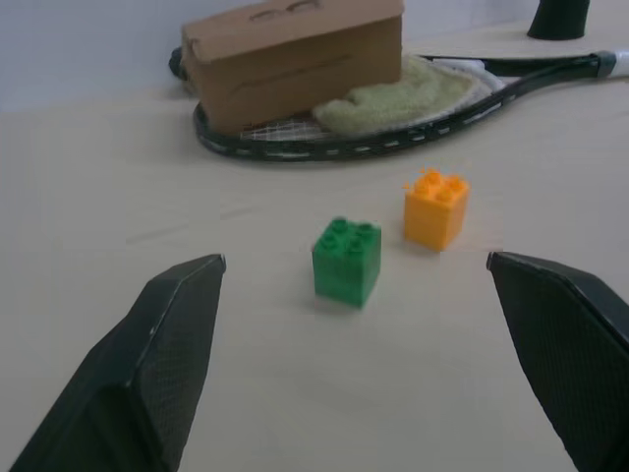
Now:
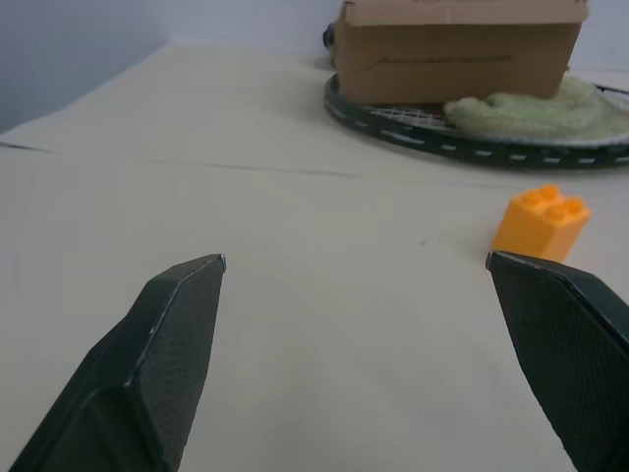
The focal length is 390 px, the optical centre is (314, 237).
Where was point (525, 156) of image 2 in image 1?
[397, 141]
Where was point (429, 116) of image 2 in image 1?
[303, 125]
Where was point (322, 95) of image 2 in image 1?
[193, 131]
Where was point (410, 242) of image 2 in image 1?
hidden
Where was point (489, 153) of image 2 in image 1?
[368, 148]
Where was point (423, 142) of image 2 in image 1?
[308, 153]
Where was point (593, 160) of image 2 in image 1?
[448, 129]
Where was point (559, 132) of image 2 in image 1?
[417, 113]
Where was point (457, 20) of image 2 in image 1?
[299, 34]
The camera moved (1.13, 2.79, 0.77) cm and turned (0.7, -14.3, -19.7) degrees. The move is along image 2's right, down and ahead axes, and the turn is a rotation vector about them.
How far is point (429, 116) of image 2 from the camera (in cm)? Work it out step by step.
In image 1: (303, 125)
Lens distortion: small
Corrected for the turn = (303, 125) rotated by (-0.7, 14.3, 19.7) degrees = (439, 146)
Shift in y = 146 - 116 = 30 px
Pixels from centre = 146 - 237 = -91 px
Depth = (focal length * move down - pixels from centre * move ahead) / shift = (390 * 2.79 - (-91) * 0.77) / 30 = (1088.1 - (-70.07)) / 30 = 1158.17 / 30 = 38.6 cm
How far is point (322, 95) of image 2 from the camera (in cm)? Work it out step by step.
In image 1: (193, 131)
Lens distortion: small
Corrected for the turn = (193, 131) rotated by (-0.7, 14.3, 19.7) degrees = (332, 122)
Shift in y = 122 - 95 = 27 px
Pixels from centre = 122 - 237 = -115 px
Depth = (focal length * move down - pixels from centre * move ahead) / shift = (390 * 2.79 - (-115) * 0.77) / 27 = (1088.1 - (-88.55)) / 27 = 1176.65 / 27 = 43.6 cm
